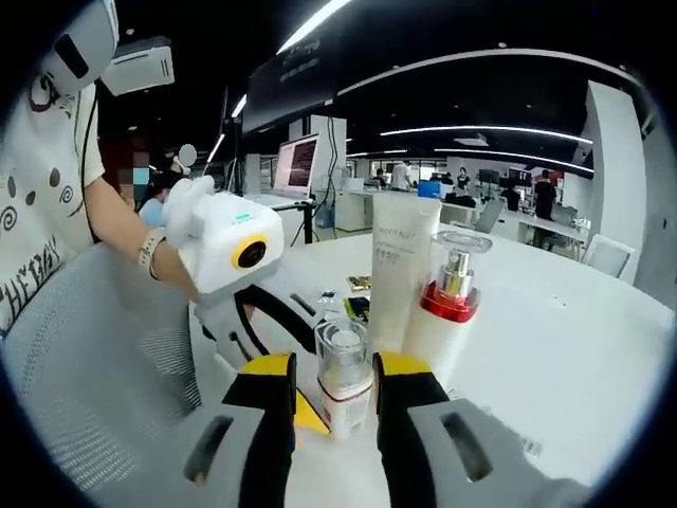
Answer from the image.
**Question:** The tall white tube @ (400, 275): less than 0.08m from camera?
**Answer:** no

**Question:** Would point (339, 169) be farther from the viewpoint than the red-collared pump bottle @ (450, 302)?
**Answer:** yes

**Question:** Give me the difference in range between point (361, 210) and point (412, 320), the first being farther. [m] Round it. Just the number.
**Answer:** 3.75

